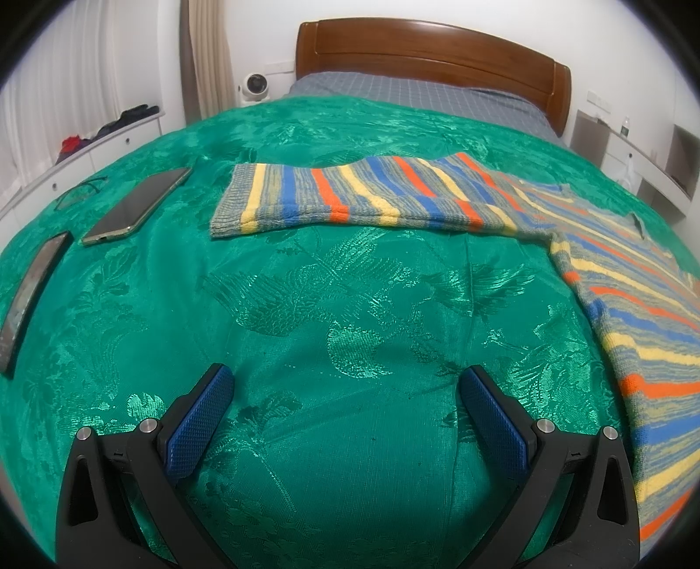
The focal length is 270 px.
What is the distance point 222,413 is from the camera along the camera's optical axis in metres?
0.076

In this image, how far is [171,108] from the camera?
1304 mm

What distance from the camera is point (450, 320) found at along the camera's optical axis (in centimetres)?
10.4

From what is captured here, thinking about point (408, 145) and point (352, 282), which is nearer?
point (352, 282)

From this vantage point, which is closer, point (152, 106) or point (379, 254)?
point (379, 254)

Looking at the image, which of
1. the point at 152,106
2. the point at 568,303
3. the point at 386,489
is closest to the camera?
the point at 386,489

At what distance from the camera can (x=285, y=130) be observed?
1.043ft

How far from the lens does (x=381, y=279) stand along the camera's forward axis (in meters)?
0.120

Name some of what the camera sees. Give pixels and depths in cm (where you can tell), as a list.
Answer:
- wooden headboard (433, 47)
- phone (136, 205): 18.7 cm
- sweater (634, 314)
- grey checked sheet (416, 94): 101.0 cm
- beige curtain (205, 57)
- green bedspread (350, 307): 10.9 cm

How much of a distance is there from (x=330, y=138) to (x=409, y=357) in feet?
1.000

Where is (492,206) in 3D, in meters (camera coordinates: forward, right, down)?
(0.166, 0.104, -0.060)

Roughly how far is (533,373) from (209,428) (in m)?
0.117

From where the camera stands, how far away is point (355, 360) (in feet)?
0.302

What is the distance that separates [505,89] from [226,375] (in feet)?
6.049

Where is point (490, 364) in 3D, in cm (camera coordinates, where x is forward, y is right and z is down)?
(8.9, 5.4, 2.8)

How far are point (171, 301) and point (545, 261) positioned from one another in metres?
0.210

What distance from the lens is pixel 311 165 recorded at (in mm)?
227

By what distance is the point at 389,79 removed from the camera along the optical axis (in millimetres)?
1124
